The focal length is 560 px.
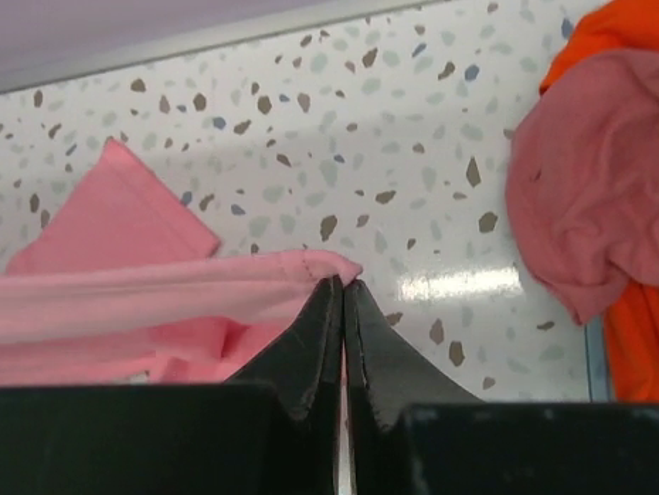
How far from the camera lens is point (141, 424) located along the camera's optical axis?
33 mm

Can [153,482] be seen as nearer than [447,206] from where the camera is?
Yes

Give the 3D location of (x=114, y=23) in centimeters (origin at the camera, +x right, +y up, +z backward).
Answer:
(-22.2, 23.1, -57.0)

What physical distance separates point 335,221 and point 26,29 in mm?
384

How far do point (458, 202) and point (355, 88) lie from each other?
0.476 feet

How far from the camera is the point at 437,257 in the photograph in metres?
0.476

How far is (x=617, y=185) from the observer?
361 millimetres

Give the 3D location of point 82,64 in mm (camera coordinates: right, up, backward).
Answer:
(-270, 201, -609)

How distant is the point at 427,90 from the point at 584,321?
0.249 meters

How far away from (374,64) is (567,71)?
0.615 feet

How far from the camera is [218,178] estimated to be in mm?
544

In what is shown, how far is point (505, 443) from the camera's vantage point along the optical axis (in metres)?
0.032

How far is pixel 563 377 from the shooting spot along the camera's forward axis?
437 mm

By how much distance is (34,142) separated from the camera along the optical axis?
61.3 cm

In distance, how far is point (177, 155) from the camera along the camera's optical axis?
22.03 inches

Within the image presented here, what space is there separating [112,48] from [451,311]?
1.478 ft

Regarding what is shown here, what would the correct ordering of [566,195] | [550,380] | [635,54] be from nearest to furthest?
[635,54]
[566,195]
[550,380]

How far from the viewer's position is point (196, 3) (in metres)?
0.543

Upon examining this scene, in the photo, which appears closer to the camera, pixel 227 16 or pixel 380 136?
pixel 380 136

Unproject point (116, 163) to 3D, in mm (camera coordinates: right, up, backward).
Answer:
(-219, 87, -578)

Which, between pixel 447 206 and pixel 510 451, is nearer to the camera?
pixel 510 451

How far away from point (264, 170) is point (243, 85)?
92 millimetres

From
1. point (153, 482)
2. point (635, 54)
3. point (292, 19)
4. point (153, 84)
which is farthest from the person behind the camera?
point (153, 84)
